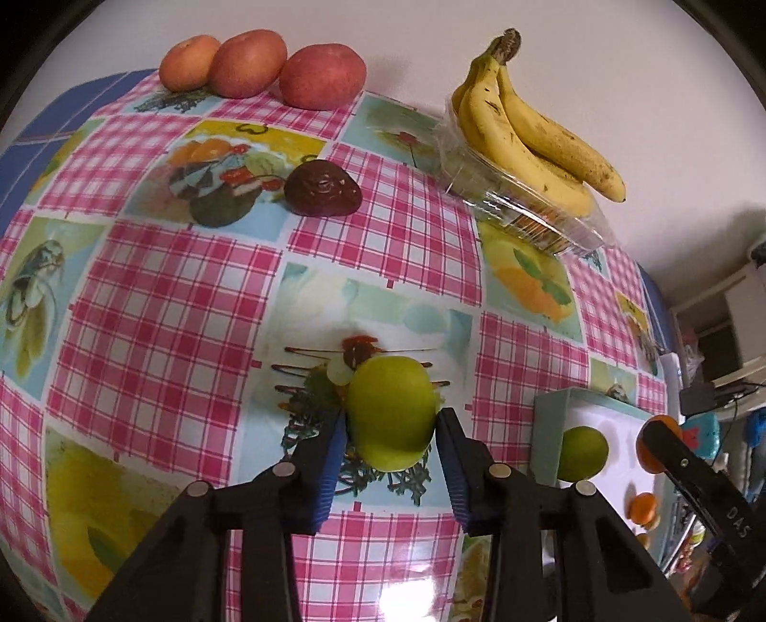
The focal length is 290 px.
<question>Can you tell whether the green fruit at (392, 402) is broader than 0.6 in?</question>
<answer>Yes.</answer>
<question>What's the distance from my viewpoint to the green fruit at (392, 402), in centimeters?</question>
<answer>10.6 cm.</answer>
